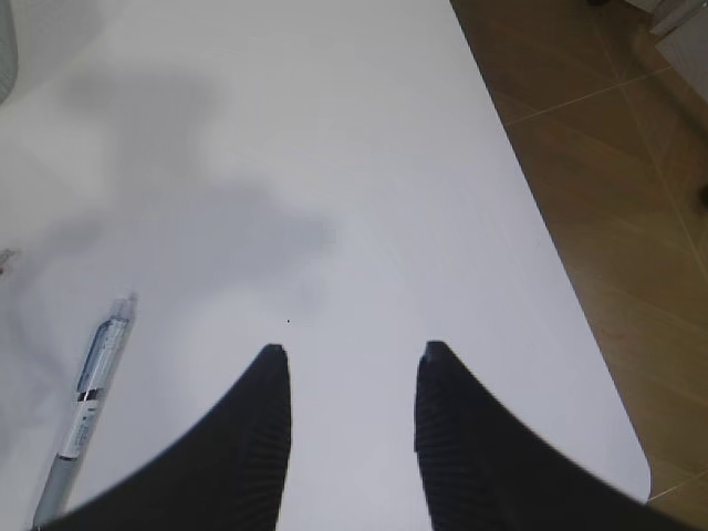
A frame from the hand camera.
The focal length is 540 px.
### Range to the spot at pixel (x=60, y=196) (metres)? Reply in plain English.
The spot at pixel (x=60, y=196) sits about 0.348 metres away.

### Q: distance between the spot at pixel (x=183, y=273) and the spot at pixel (x=313, y=387) (metres)? Reply in plain English.
About 0.111 metres.

### i need the depth for the spot at pixel (x=673, y=145)
[metres] Reply in plain English.
1.144 metres from the camera.

### How far is the spot at pixel (x=4, y=468) located from the spot at pixel (x=652, y=300) (metres)? Reply in plain English.
~1.110 metres

### What's the z-distance of the spot at pixel (x=313, y=387) from the camera (metres)? Reply in plain English.
0.347 metres.

### The spot at pixel (x=183, y=273) — depth (metres)? Reply in plain English.
Estimated at 0.349 metres.

### distance from the spot at pixel (x=673, y=145) to the spot at pixel (x=127, y=279) (metres)? Reply in plain English.
1.159 metres or so.

### What is the distance between the camera and the spot at pixel (x=127, y=279) (metres)? Reply in plain English.
I'd estimate 0.345 metres.

